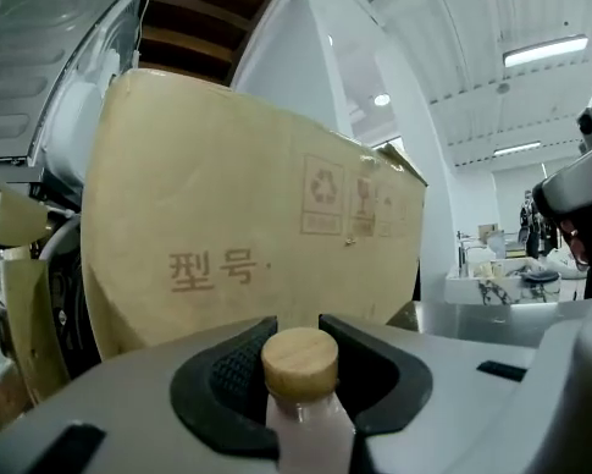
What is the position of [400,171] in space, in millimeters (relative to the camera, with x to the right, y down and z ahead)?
(171, -105, 266)

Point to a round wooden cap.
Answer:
[299,360]

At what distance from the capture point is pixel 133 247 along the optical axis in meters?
0.089

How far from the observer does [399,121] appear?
116.9 cm

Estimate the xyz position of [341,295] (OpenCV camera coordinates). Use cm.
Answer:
(4.9, 6.4, 19.4)

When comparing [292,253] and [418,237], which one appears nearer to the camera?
[292,253]

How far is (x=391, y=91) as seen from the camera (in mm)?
1174

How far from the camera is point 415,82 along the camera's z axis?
3.401 ft

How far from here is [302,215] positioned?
0.507ft

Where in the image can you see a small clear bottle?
(309,439)

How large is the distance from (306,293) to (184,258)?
106 mm

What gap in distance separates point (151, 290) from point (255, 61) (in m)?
1.812

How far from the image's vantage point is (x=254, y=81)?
113.2 centimetres

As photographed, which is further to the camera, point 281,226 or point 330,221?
point 330,221

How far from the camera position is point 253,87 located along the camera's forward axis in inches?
45.04

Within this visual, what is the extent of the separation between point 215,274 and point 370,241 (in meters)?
0.180

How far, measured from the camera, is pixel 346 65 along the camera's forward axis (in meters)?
2.064

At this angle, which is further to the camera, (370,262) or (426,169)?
(426,169)

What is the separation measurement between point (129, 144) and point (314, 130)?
0.146 m
